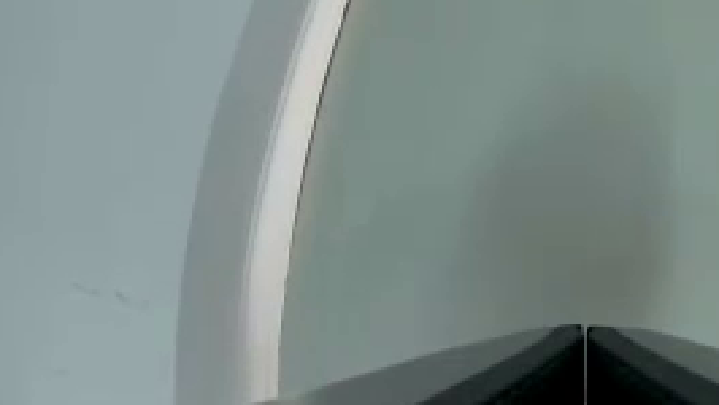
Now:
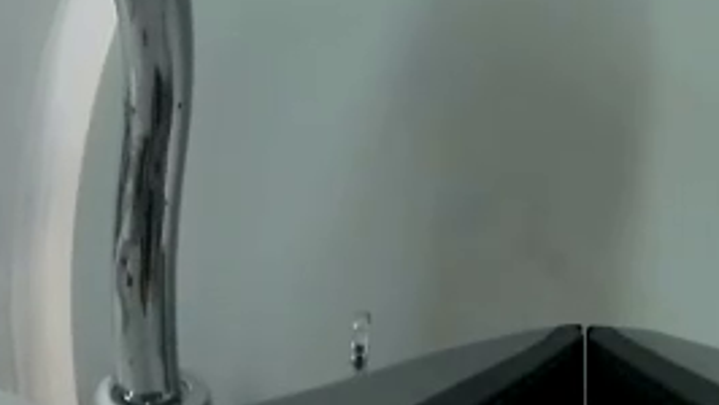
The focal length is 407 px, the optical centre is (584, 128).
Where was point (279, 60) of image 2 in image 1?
[429, 284]
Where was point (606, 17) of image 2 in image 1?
[656, 222]
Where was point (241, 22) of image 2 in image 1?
[396, 257]
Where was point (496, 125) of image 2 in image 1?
[583, 317]
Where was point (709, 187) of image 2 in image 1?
out of view
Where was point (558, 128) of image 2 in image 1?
[626, 313]
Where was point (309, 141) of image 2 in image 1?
[458, 340]
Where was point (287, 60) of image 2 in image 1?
[435, 284]
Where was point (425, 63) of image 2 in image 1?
[531, 278]
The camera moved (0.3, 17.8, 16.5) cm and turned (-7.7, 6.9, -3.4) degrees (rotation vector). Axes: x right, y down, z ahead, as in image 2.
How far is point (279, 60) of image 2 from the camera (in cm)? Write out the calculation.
Same point in image 1: (429, 284)
Lens distortion: too large to triangulate
Estimated depth ≈ 30.3 cm
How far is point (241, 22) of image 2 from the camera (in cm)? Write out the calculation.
Same point in image 1: (396, 257)
Lens distortion: too large to triangulate
Estimated depth ≈ 29.4 cm
